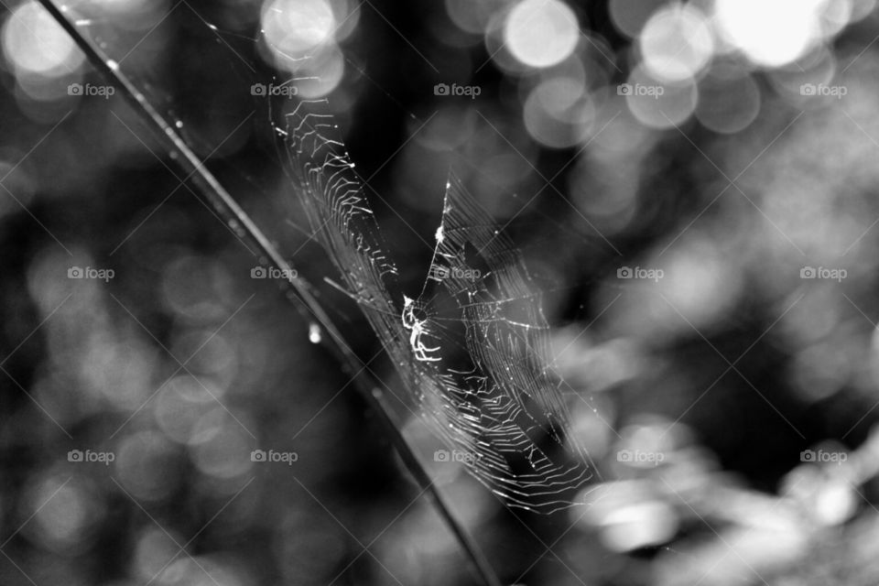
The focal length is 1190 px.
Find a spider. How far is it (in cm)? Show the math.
Pixel: (417, 332)
Endpoints: (403, 296), (428, 362)
Size in the image = sqrt((428 - 403)^2 + (362 - 296)^2) = 71 px
Physical size ≈ 1.1 cm
Depth = focal length * physical size / size in the image = 1190 * 1.1 / 71 = 18.4 cm
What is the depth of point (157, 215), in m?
0.248
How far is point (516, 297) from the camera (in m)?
0.203
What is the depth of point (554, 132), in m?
0.237
